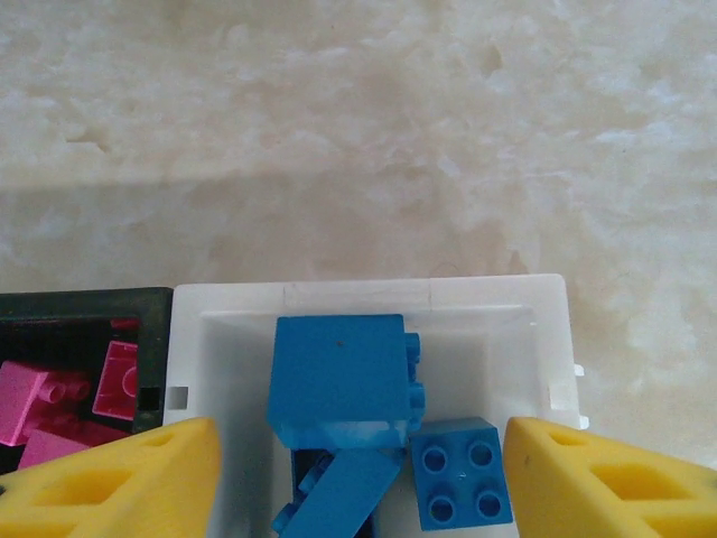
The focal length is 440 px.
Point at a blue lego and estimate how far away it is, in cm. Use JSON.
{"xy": [344, 391], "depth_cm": 12.6}
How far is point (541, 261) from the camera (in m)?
0.207
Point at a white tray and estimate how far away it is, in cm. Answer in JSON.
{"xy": [468, 342], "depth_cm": 20.1}
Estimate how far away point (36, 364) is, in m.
0.198
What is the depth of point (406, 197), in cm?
22.1
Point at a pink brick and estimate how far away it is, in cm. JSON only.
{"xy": [115, 397], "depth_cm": 19.1}
